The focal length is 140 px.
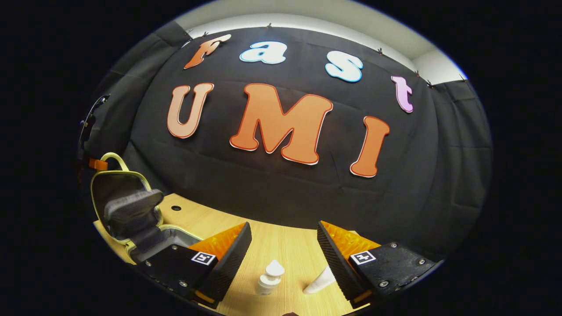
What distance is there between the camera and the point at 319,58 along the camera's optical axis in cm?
47.0

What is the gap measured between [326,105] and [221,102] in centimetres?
42.7

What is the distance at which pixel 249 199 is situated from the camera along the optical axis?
599mm

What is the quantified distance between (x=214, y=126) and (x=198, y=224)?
1.544ft

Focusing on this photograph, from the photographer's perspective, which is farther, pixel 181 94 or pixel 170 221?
pixel 181 94

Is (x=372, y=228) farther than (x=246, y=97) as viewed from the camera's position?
Yes

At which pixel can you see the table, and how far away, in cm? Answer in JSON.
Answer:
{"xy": [285, 245], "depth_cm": 48.5}

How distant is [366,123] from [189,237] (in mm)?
814

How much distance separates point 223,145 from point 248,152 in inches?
4.42

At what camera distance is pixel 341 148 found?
533 mm

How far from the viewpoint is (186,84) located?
19.07 inches

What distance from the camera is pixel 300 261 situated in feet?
1.297

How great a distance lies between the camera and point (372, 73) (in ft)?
1.517

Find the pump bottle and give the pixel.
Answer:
(270,277)

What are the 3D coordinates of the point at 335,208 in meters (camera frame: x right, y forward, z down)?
(0.245, 0.603, 0.244)

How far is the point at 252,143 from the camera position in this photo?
530 millimetres

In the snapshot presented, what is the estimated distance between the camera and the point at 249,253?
0.393 metres

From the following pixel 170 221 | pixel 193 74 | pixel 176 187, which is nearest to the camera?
pixel 170 221

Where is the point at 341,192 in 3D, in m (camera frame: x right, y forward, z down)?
(0.258, 0.579, 0.149)
